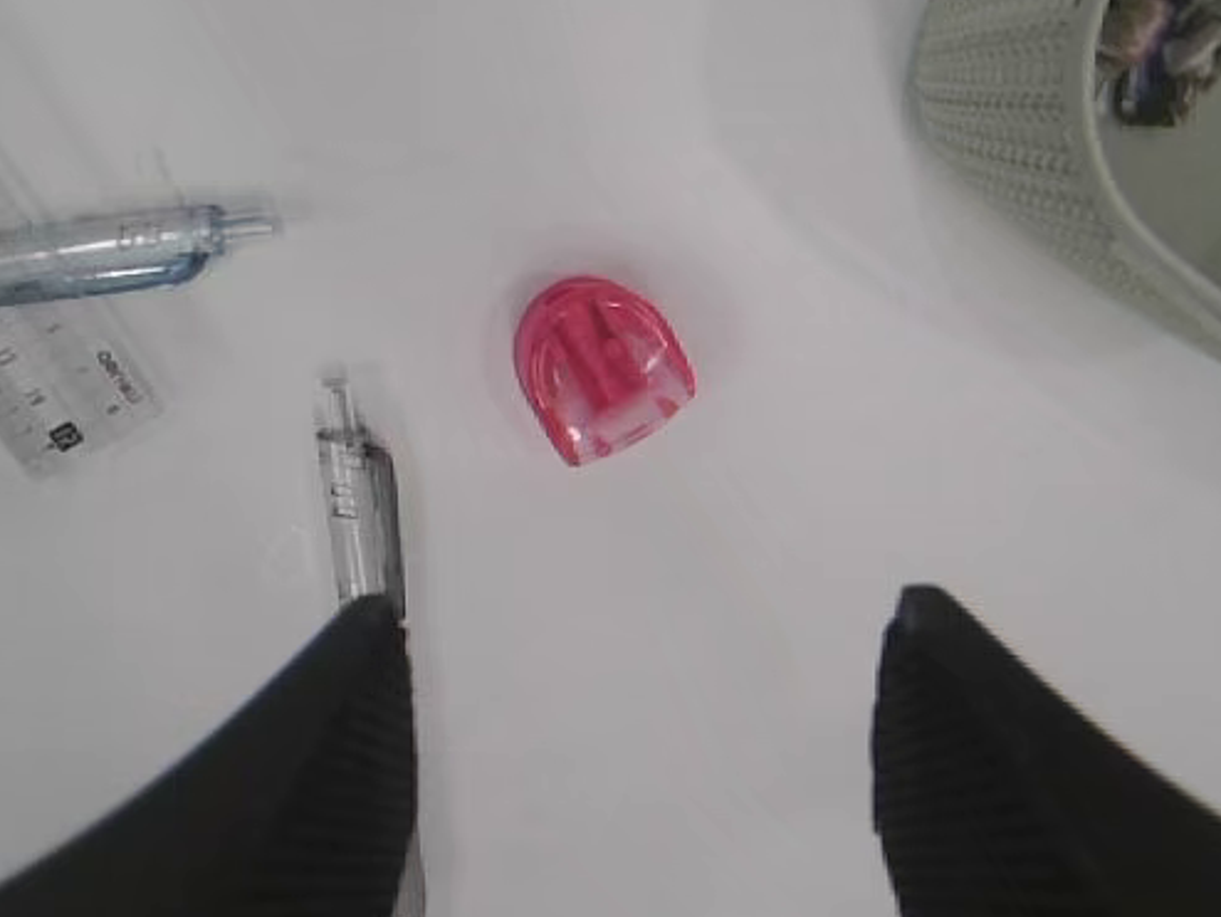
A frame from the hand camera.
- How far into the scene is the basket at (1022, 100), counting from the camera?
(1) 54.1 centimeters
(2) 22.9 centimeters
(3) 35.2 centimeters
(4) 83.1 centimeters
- (2) 22.9 centimeters
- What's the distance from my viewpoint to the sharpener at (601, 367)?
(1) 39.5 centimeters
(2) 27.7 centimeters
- (2) 27.7 centimeters
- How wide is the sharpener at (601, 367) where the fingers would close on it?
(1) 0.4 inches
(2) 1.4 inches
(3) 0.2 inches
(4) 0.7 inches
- (2) 1.4 inches
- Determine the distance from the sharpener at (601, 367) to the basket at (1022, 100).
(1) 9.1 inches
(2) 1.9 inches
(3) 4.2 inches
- (3) 4.2 inches
